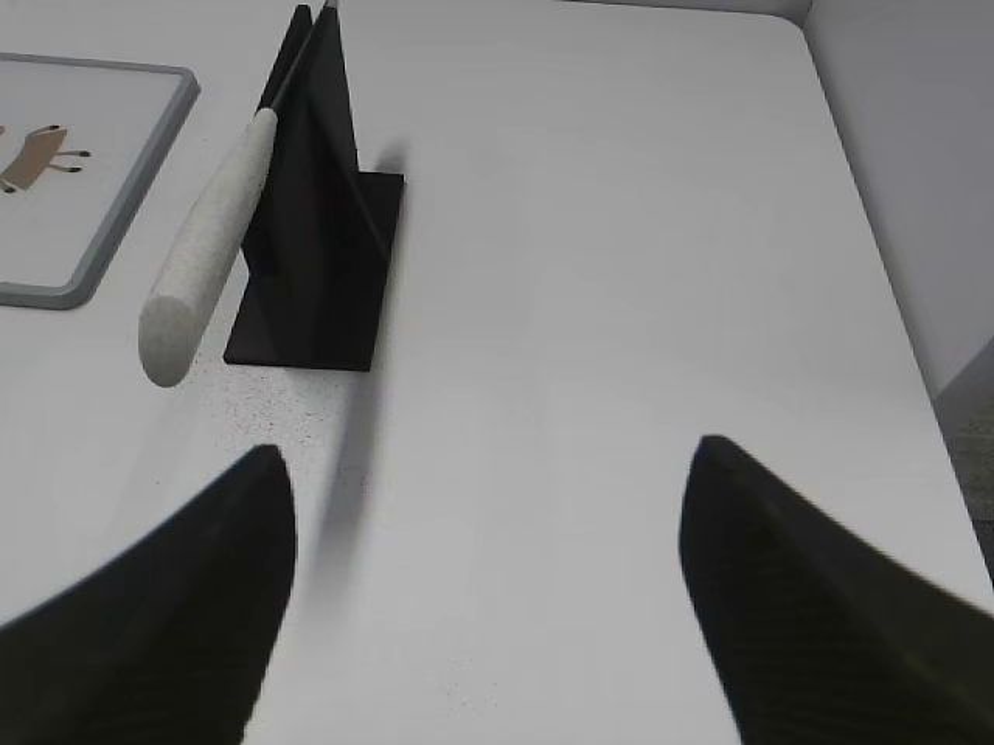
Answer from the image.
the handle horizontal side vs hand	left
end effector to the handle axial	14.6cm
